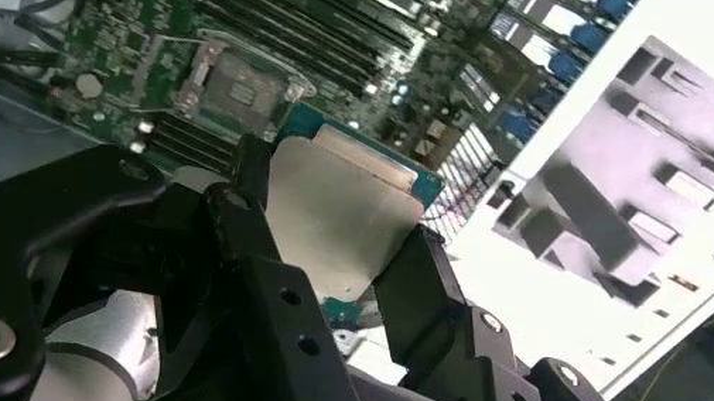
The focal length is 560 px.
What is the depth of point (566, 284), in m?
0.577
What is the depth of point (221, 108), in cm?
46.3
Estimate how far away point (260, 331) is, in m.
0.077
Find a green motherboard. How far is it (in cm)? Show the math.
Location: (232, 12)
Edges: (67, 34), (484, 34)
Size in pixels = 484 - 67 = 417 px
Actual size: about 32.5 cm
Distance = focal length * actual size / size in pixels = 560 * 32.5 / 417 = 43.6 cm
